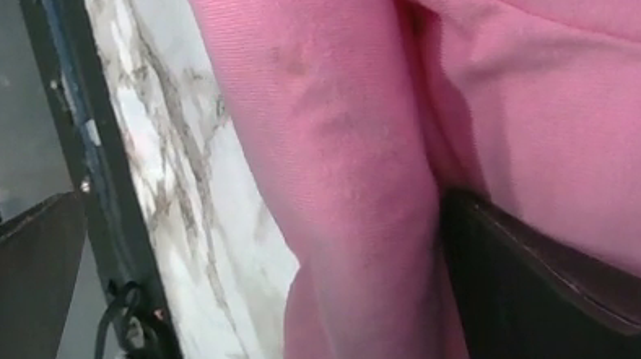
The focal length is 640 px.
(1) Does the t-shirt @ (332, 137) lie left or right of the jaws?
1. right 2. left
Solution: 1
